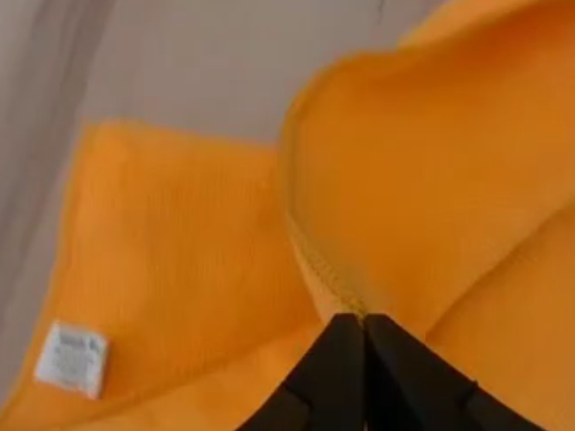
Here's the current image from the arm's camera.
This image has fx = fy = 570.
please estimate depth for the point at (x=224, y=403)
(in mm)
196 millimetres
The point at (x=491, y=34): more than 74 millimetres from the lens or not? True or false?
true
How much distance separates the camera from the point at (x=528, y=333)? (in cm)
17.6 centimetres
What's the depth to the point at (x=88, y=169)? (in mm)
213 millimetres
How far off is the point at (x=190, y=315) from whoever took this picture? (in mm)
202 millimetres
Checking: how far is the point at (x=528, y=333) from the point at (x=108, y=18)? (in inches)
7.4 inches
